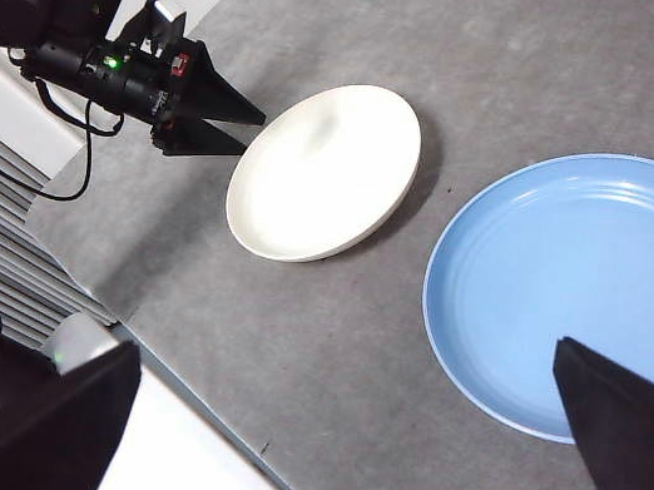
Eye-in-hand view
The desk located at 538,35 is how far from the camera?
50.4 cm

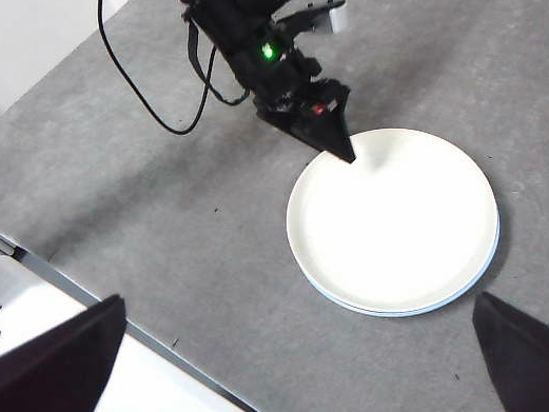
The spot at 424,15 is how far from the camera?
64.9 cm

